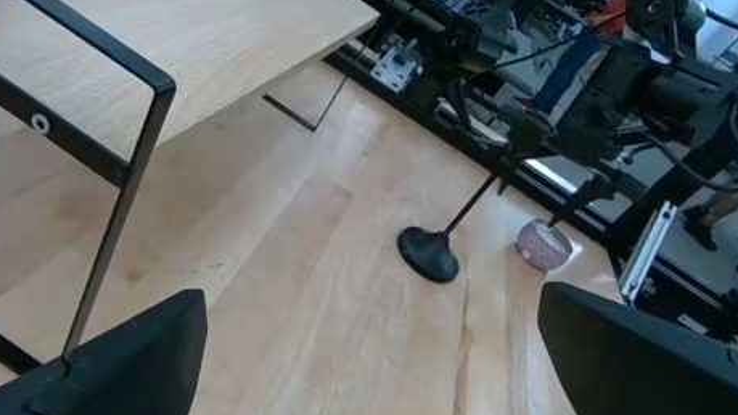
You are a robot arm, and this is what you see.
Could you check which is nearer to the camera, the spot at 16,291 or the spot at 63,139?
a: the spot at 16,291 b: the spot at 63,139
-> b
Verify: the spot at 463,73 has smaller depth from the camera than the spot at 254,168.
a: No b: Yes
-> a
So how far away from us is the spot at 258,8 in this picture?
a: 9 centimetres b: 35 centimetres c: 69 centimetres d: 18 centimetres
-> b
Measure how far the spot at 258,8 and the spot at 344,187 are from each other.
a: 39 centimetres b: 22 centimetres
-> b
What's the straight distance from the spot at 463,73 over to the spot at 430,248?
a: 72 centimetres b: 16 centimetres c: 34 centimetres
-> c
how far is it the spot at 63,139 to the spot at 16,291
a: 63 centimetres b: 15 centimetres c: 30 centimetres
-> b
Check whether the distance from the camera to the spot at 344,187 exceeds 30 centimetres.
a: No b: Yes
-> b
